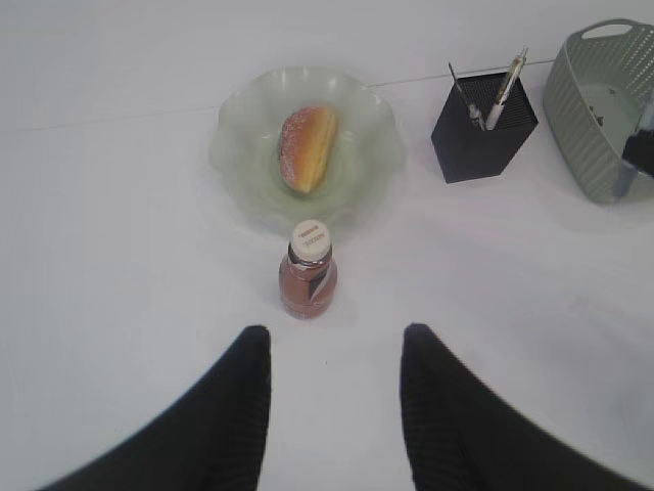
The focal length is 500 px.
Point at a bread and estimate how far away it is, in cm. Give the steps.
Pixel: (308, 135)
Edge pixels: (293, 189), (315, 107)
Span in the image = √((315 − 293)² + (189 − 107)²) = 85 px
Real span ≈ 10.2 cm
Depth = focal length × real span ÷ span in the image = 500 × 10.2 ÷ 85 = 60.0 cm
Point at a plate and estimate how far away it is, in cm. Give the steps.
Pixel: (366, 158)
Edge pixels: (210, 157), (402, 143)
Span in the image = √((402 − 210)² + (157 − 143)²) = 193 px
Real span ≈ 21.8 cm
Depth = focal length × real span ÷ span in the image = 500 × 21.8 ÷ 193 = 56.5 cm
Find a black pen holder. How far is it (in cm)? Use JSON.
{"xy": [471, 152], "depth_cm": 55.5}
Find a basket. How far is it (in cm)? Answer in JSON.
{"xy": [600, 82], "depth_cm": 69.0}
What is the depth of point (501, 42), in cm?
71.7
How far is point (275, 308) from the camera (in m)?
0.542
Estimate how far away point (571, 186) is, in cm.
62.6
